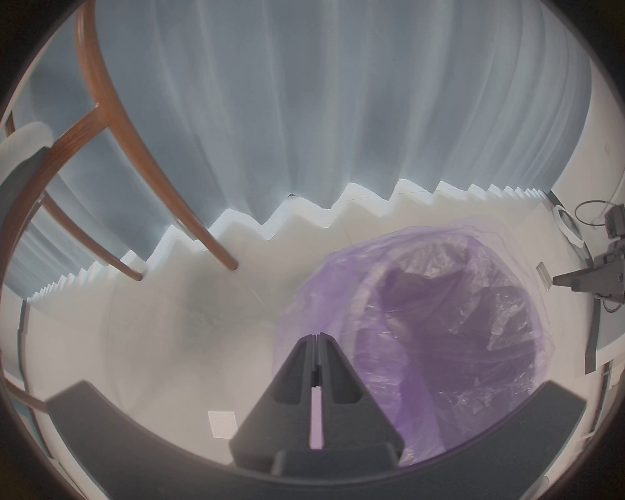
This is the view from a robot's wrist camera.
* **range to point <380, 105>:** 29.9 cm
* **point <212, 156> depth value:** 33.7 cm
* **foreground pick, point <280, 274> vs point <309, 235>:** Point <280, 274>
